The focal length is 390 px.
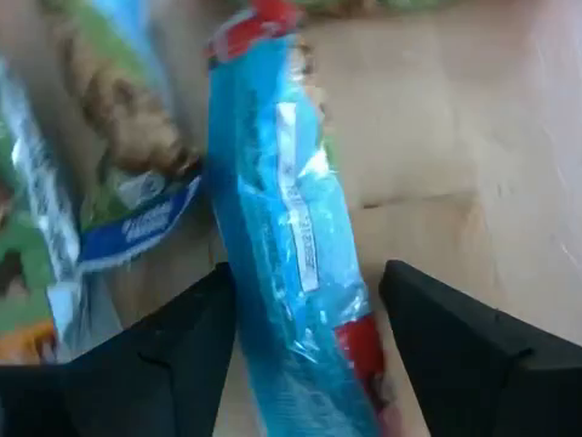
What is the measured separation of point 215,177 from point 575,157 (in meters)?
0.098

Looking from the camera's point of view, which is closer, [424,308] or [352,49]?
[424,308]

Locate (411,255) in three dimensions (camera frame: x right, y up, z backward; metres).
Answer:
(0.033, -0.010, -0.107)

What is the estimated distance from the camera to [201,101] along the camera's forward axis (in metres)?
0.112

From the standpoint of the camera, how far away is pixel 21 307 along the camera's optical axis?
90mm

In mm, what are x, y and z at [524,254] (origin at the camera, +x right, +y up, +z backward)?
(63, -10, -107)

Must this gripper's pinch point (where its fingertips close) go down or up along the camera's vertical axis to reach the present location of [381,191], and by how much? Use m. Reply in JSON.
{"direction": "up", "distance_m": 0.026}

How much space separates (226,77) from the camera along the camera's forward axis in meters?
0.085

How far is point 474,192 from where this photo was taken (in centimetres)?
10.9

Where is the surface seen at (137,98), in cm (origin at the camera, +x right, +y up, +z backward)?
(-3.5, 2.8, -9.0)

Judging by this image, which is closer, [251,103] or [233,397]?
[251,103]

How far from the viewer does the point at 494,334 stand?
0.216 ft

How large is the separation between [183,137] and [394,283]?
6.9 cm

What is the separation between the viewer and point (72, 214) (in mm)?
96

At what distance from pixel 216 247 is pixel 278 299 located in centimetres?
3.3

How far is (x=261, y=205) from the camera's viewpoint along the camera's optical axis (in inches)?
3.19

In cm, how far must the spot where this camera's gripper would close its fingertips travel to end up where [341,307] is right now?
2.6

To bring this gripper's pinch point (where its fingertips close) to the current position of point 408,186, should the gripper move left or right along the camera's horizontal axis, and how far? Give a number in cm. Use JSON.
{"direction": "right", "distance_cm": 2.3}

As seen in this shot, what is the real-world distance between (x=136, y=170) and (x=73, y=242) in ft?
0.078

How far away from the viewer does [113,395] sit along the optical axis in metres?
0.043

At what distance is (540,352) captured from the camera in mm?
60

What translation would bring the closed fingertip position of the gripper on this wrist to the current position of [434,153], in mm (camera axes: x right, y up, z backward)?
(31, 36, -1)

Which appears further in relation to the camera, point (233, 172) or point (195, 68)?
point (195, 68)

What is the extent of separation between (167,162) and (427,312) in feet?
0.215

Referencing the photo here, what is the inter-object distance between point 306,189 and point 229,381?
0.188 ft
